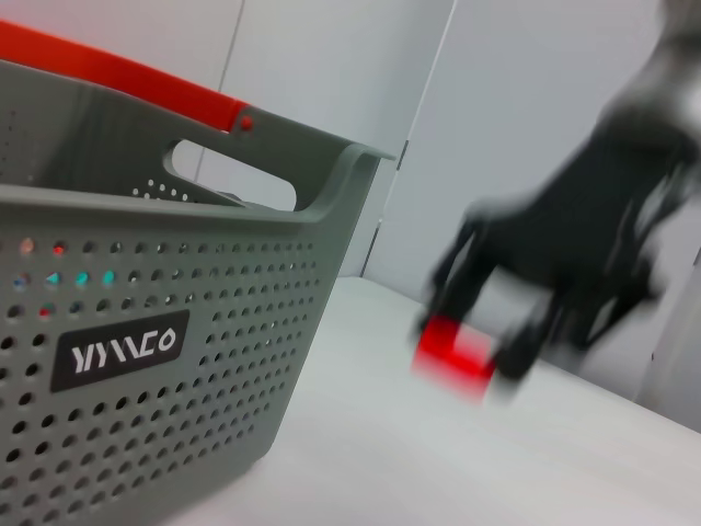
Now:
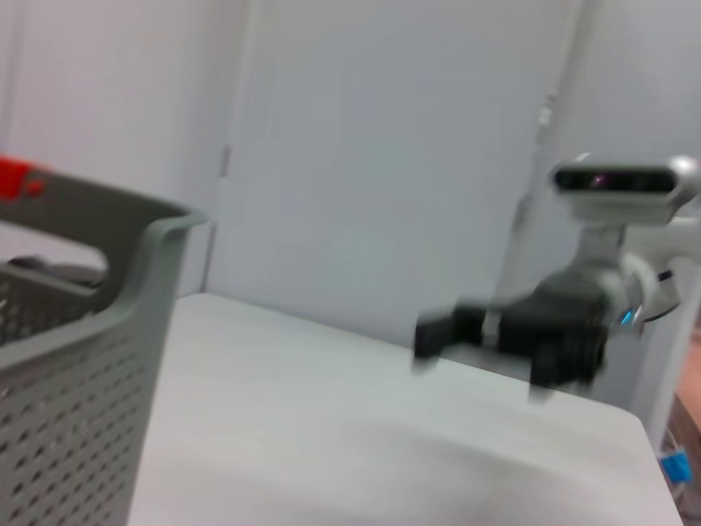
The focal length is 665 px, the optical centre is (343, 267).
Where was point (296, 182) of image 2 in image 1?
[467, 183]
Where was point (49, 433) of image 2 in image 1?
[241, 302]
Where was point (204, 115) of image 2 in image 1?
[390, 107]
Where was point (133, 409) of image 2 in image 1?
[304, 316]
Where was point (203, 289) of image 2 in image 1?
[361, 275]
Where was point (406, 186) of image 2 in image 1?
hidden
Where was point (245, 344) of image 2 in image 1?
[395, 326]
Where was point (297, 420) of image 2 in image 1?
[437, 396]
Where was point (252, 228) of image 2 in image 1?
[417, 222]
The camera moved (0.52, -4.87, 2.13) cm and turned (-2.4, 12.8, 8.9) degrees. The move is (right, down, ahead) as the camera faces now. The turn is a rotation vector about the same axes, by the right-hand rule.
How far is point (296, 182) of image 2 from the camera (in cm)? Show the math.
Same point in image 1: (467, 183)
Lens distortion: small
Corrected for the turn = (467, 183) rotated by (2.4, -12.8, -8.9) degrees = (301, 149)
Disparity in y = 149 - 182 = -33 px
Pixels from centre = 149 - 267 = -118 px
Depth = (focal length · move down - pixels from centre · move ahead) / disparity = (665 · (-4.87) - (-118) · 2.13) / (-33) = (-3238.55 - (-251.34)) / (-33) = -2987.21 / (-33) = 90.5 cm
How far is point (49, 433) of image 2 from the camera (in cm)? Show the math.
Same point in image 1: (241, 302)
Lens distortion: small
Corrected for the turn = (241, 302) rotated by (2.4, -12.8, -8.9) degrees = (87, 304)
Disparity in y = 304 - 433 = -129 px
Pixels from centre = 304 - 267 = 37 px
Depth = (focal length · move down - pixels from centre · move ahead) / disparity = (665 · (-4.87) - 37 · 2.13) / (-129) = (-3238.55 - 78.81) / (-129) = -3317.36 / (-129) = 25.7 cm
